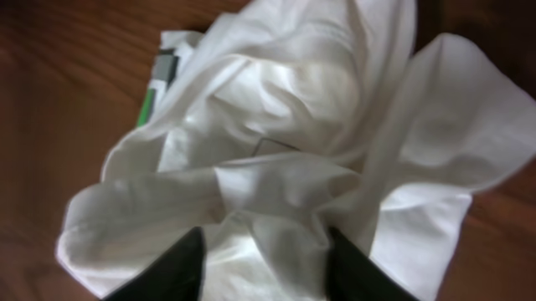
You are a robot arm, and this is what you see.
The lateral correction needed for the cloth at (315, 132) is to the right.
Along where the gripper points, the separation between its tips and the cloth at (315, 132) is 8.5 cm.
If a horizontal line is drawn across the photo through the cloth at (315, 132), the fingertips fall below it.
